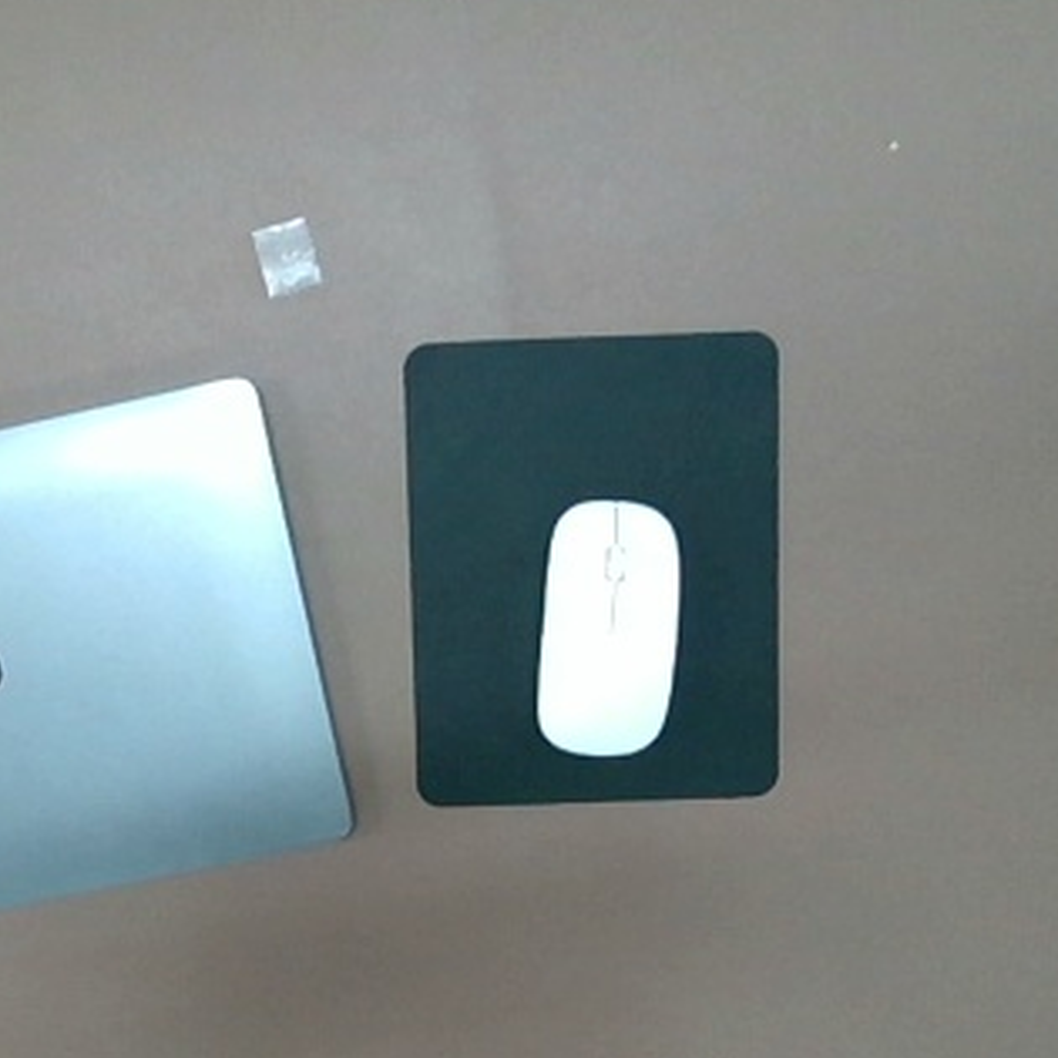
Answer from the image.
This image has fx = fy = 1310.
Nudging the small pale scrap at 287,253 so it sits further from the image's vertical centre line means moving it which way, left or right?
(A) left (B) right
A
If the wrist camera were rolled a half turn about its viewing axis before the shot, which side of the small pale scrap at 287,253 would the white mouse at 612,633 appear on, right or left?
(A) left (B) right
A
If the picture were flipped upside down, would the white mouse at 612,633 be below the small pale scrap at 287,253?
(A) yes (B) no
B
